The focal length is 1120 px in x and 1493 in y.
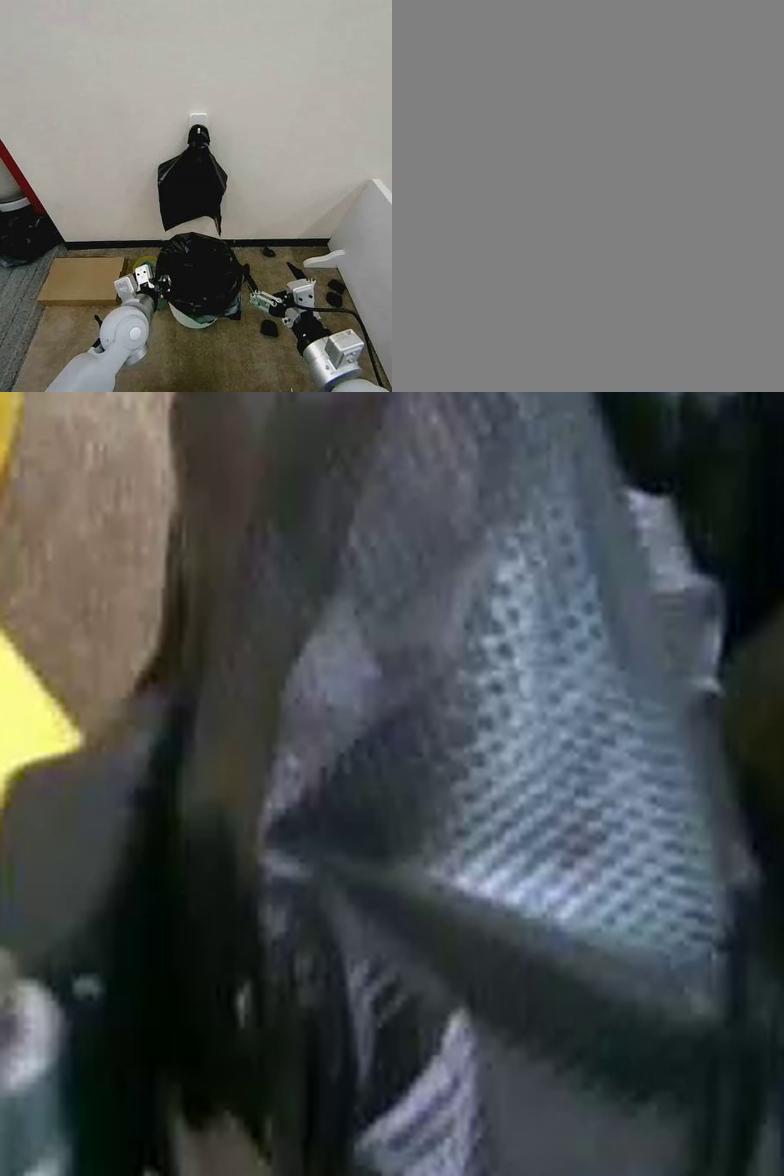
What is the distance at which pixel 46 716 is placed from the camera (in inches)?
12.48

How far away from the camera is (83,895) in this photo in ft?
0.345

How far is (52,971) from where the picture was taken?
0.322 feet

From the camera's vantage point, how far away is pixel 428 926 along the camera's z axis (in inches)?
3.54
